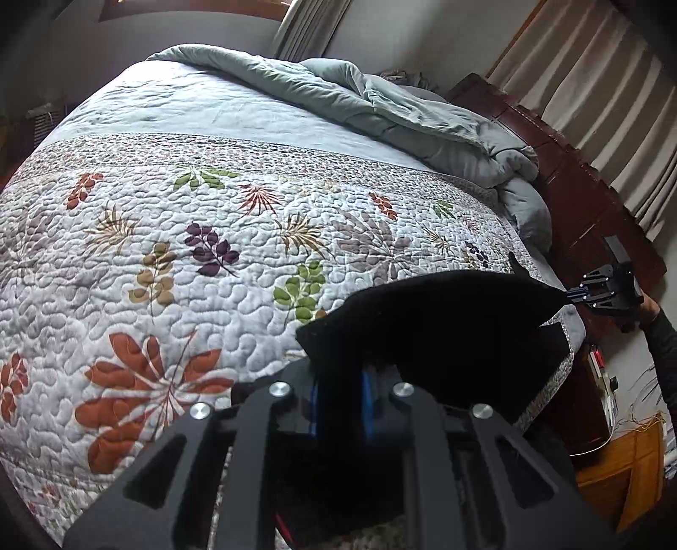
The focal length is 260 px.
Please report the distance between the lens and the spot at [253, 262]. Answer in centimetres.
33.0
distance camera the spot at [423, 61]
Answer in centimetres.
163.1
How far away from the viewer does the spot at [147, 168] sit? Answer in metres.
0.341
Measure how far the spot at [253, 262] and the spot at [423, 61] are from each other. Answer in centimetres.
247.0
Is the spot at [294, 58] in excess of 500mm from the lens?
Yep
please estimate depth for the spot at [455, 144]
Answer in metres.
0.862
